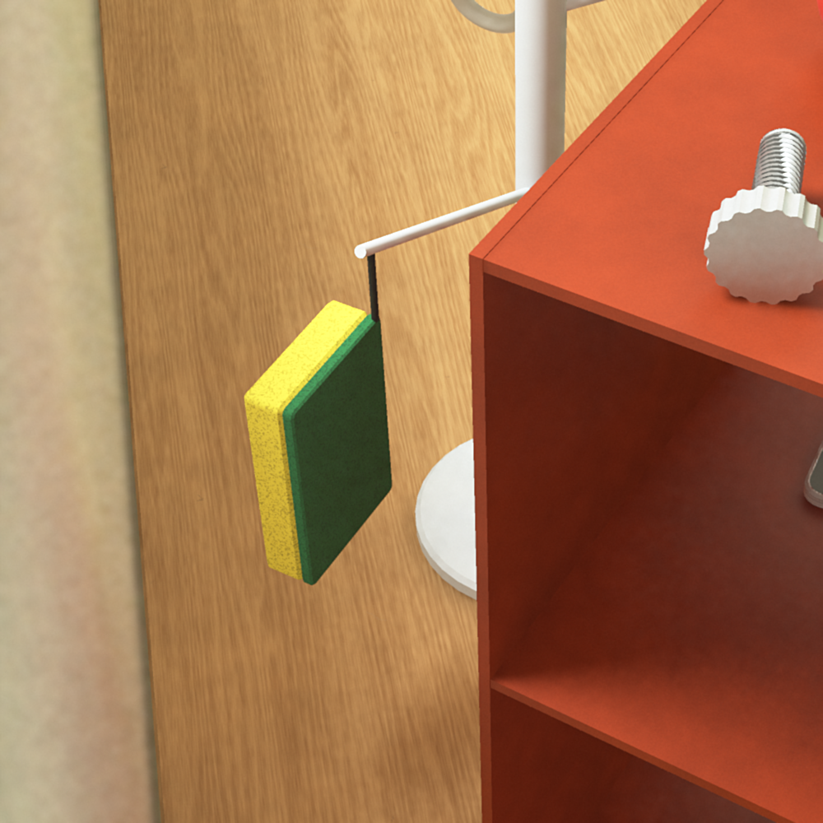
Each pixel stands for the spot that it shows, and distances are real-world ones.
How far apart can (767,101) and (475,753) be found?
0.47 meters

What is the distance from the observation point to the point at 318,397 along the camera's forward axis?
85.7 centimetres

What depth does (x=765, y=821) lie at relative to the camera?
100.5cm

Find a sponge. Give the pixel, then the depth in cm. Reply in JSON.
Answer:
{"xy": [320, 441], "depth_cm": 87.3}

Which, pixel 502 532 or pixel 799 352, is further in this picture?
pixel 502 532

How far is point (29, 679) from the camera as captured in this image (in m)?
0.60

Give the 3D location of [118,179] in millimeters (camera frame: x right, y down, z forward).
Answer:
(-215, -171, 1432)

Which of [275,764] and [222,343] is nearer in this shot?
[275,764]

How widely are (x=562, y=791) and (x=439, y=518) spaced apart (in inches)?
9.79

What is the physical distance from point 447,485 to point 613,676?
0.39m

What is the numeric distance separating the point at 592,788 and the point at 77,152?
1.579ft

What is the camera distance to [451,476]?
1.18 metres

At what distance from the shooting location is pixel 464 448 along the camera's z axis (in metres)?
1.20

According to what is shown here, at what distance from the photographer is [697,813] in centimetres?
101.0

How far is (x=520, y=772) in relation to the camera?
878mm

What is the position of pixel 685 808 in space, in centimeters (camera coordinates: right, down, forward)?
(14.2, 20.6, 101.3)

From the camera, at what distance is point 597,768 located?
985mm

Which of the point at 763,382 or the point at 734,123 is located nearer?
the point at 734,123
